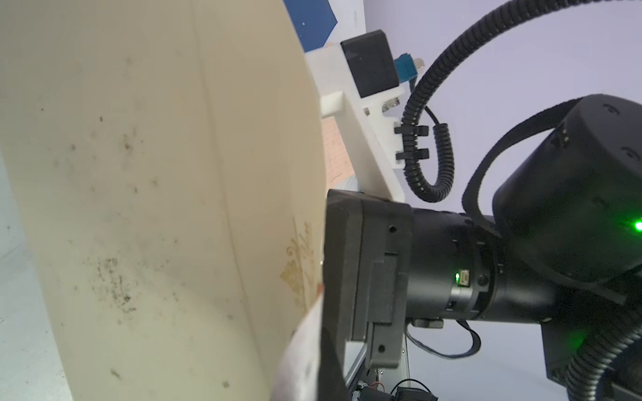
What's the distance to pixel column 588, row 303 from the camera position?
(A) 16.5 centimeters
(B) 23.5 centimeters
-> A
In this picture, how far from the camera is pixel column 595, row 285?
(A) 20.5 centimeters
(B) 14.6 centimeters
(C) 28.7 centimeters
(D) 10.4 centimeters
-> B
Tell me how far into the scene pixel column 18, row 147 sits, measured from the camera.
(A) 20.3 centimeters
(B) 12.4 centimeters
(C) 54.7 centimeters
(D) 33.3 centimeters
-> B
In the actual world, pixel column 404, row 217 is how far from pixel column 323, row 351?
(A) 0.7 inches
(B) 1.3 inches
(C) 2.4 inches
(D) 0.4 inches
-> C
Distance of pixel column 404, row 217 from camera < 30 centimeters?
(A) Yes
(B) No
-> A
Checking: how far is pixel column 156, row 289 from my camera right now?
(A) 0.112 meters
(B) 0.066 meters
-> A
